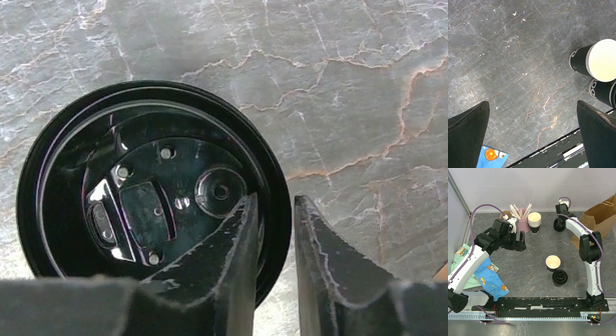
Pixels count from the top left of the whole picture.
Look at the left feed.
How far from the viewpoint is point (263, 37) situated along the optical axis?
0.218m

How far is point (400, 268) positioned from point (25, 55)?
0.716 ft

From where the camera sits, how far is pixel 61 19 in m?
0.207

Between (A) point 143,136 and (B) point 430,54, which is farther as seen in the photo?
(B) point 430,54

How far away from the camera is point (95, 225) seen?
0.524 ft

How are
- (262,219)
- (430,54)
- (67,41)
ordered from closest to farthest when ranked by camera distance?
(262,219), (67,41), (430,54)

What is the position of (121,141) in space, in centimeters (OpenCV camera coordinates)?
(-3.5, -0.9, 15.7)

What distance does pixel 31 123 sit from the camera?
20.9cm

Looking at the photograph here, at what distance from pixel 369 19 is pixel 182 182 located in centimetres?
14.3

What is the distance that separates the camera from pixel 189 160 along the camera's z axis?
0.512 feet

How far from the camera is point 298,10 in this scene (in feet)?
0.718

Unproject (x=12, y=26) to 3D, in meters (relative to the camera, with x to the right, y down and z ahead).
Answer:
(-0.094, -0.064, 0.205)

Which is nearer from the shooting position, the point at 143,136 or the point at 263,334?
the point at 143,136

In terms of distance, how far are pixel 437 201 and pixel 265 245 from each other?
136 mm

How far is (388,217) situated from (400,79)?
7.6 cm

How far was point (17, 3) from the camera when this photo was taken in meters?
0.205

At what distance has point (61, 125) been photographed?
0.514 feet

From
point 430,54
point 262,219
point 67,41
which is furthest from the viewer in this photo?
point 430,54

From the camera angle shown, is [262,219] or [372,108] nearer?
[262,219]

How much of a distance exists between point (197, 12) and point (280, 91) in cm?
5.7

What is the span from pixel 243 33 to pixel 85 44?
0.244 ft

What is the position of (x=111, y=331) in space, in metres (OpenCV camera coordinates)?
(-0.008, 0.012, 0.033)

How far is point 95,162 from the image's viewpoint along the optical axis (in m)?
0.158
